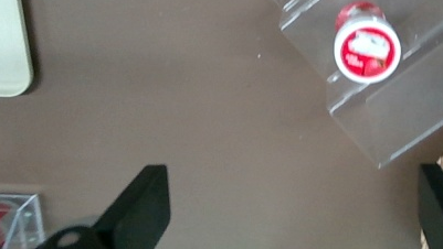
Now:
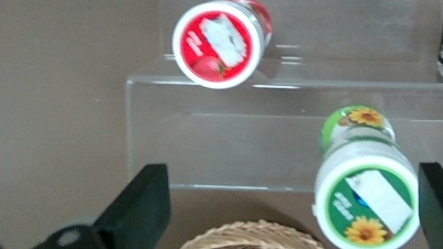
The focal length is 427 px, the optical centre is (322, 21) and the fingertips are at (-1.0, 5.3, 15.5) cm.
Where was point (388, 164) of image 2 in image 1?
out of view
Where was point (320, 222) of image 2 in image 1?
out of view
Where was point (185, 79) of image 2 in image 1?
[361, 85]
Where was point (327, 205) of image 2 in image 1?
out of view
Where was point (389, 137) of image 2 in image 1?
out of view
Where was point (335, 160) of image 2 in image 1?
out of view
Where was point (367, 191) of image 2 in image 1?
out of view
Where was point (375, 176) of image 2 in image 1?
out of view
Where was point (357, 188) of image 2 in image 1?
out of view
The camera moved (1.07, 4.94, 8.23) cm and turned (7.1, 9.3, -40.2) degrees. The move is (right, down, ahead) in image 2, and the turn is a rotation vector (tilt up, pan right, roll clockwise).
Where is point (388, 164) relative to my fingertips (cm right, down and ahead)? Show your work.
Match in image 1: out of view, so can't triangulate
Estimated depth: about 21.0 cm
Right of the camera = (x - centre x) * depth / focal length = (388 - 322) * 21.0 / 427 = 3.2 cm
Down from the camera = (y - centre y) * depth / focal length = (164 - 21) * 21.0 / 427 = 7.0 cm
Offset = (right, down, depth) - fingertips = (3.2, 7.0, 21.0) - (-1.0, 5.3, 15.5) = (4.2, 1.7, 5.5) cm
Would closing now pinch that exact spot? no
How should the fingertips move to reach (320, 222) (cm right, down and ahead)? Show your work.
Match in image 1: out of view, so can't triangulate
Estimated depth: about 21.2 cm
Right of the camera = (x - centre x) * depth / focal length = (320 - 322) * 21.2 / 427 = -0.1 cm
Down from the camera = (y - centre y) * depth / focal length = (222 - 21) * 21.2 / 427 = 10.0 cm
Offset = (right, down, depth) - fingertips = (-0.1, 10.0, 21.2) - (-1.0, 5.3, 15.5) = (0.9, 4.7, 5.7) cm
Would closing now pinch that exact spot? no
